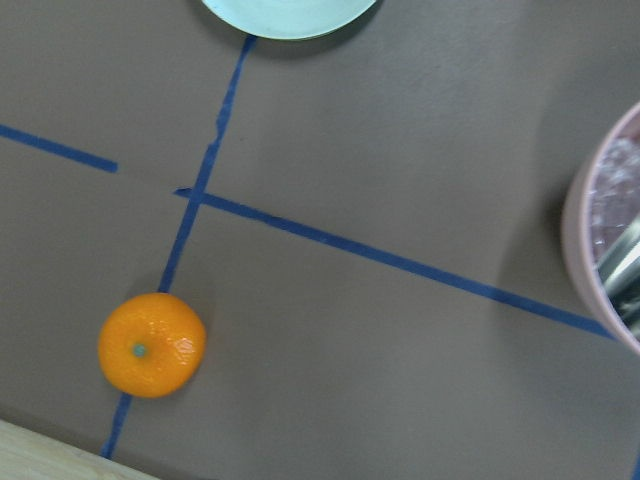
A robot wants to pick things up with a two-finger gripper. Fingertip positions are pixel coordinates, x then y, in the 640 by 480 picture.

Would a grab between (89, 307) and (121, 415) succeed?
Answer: No

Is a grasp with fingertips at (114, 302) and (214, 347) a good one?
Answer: Yes

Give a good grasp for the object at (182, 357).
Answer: [[136, 290], [176, 396]]

